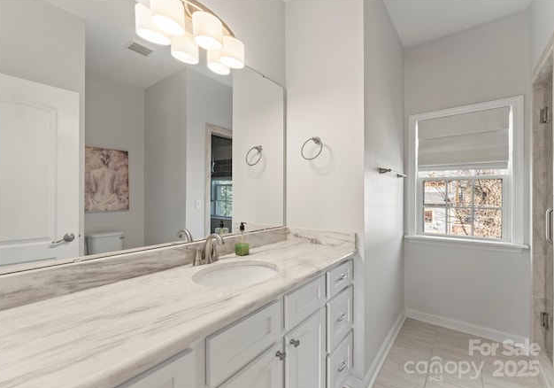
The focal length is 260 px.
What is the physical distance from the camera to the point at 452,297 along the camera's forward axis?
8.16 feet

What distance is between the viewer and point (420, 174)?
2.74 m

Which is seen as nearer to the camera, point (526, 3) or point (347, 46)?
point (347, 46)

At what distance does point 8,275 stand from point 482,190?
3263 mm

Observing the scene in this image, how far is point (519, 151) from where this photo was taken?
7.23 feet

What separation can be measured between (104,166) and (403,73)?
291cm

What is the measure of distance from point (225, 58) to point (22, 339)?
147cm

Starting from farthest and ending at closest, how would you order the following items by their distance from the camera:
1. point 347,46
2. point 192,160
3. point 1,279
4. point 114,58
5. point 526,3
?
1. point 526,3
2. point 347,46
3. point 192,160
4. point 114,58
5. point 1,279

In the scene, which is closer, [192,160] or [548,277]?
[192,160]

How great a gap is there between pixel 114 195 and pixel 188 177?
37cm

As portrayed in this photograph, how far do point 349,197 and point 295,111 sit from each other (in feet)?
2.69

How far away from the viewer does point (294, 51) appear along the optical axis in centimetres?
207

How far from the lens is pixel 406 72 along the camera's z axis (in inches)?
109

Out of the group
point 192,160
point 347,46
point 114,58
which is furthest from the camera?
point 347,46

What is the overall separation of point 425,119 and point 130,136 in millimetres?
2728

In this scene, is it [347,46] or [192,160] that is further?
[347,46]

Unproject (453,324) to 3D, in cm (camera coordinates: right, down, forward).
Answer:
(170, 125, 247)

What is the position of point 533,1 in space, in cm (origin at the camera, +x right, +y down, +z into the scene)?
(203, -152, 203)

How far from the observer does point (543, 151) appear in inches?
76.8

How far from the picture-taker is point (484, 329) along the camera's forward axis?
234 cm

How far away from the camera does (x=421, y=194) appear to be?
2.75 m

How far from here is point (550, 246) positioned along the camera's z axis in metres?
1.91

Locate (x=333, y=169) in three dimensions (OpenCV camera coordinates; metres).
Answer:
(0.40, -0.17, 1.82)
